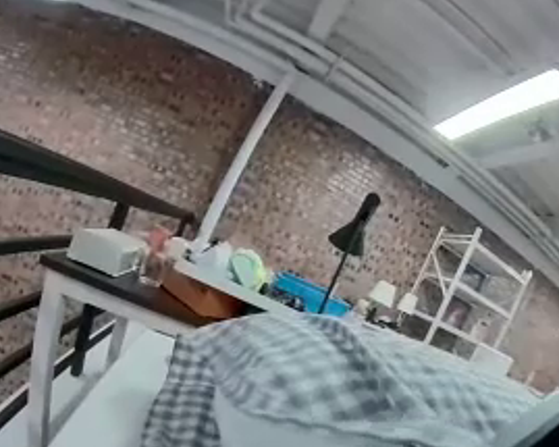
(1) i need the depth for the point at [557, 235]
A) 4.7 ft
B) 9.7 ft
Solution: B
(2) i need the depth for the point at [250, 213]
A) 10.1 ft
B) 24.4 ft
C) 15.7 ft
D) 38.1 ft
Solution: A
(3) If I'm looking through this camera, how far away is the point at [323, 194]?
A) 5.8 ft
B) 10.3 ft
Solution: B
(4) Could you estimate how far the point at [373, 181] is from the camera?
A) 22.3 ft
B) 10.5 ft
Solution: B
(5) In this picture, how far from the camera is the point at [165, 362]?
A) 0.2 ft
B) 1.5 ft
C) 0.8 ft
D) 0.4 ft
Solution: B
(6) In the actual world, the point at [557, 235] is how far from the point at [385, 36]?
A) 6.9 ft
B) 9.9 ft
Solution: B
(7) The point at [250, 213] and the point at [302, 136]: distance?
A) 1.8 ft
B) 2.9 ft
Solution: B
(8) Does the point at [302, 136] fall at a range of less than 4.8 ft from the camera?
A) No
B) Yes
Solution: A
